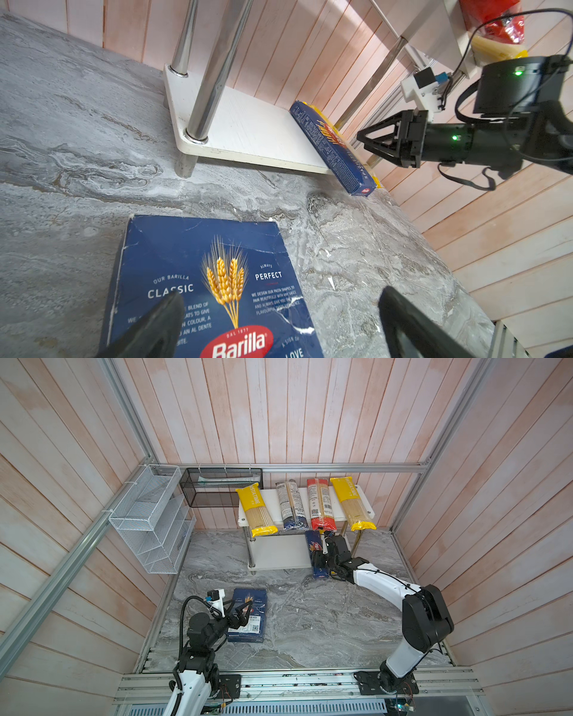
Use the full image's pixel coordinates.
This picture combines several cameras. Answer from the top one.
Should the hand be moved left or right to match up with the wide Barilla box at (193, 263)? Left.
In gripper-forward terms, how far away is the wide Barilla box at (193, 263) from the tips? 5.3 centimetres.
